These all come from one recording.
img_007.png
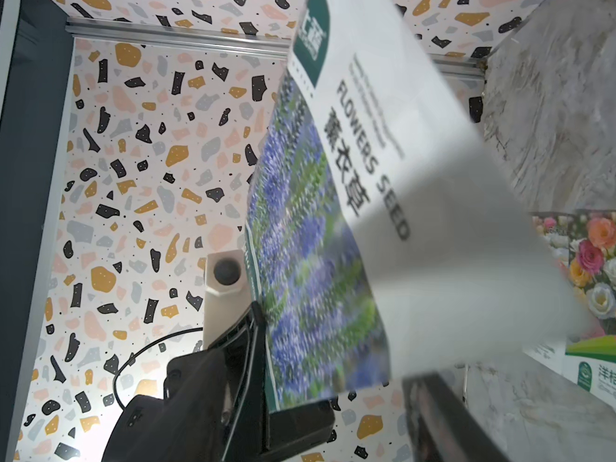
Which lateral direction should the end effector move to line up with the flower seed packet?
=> right
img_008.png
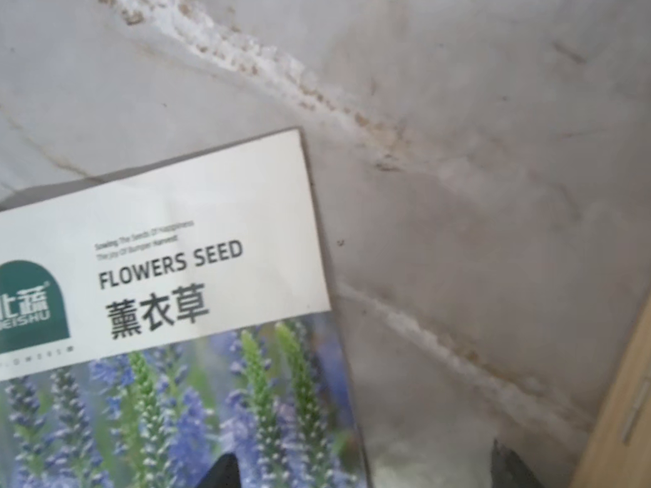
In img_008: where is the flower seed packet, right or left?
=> left
